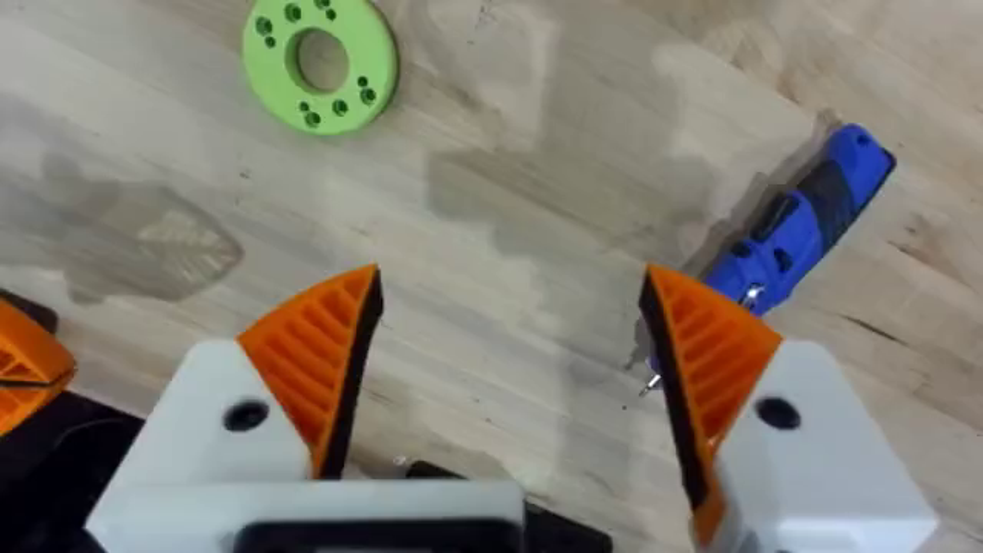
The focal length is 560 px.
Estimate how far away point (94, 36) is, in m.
0.349
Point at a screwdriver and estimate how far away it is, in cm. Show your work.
Location: (799, 231)
Opposite edges: (774, 195), (830, 248)
Size in pixels = sqrt((830 - 774)^2 + (248 - 195)^2) = 77 px
True size: about 4.9 cm
Depth = focal length * true size / size in pixels = 560 * 4.9 / 77 = 35.6 cm
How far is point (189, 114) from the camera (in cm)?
36.8
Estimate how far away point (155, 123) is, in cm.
37.1
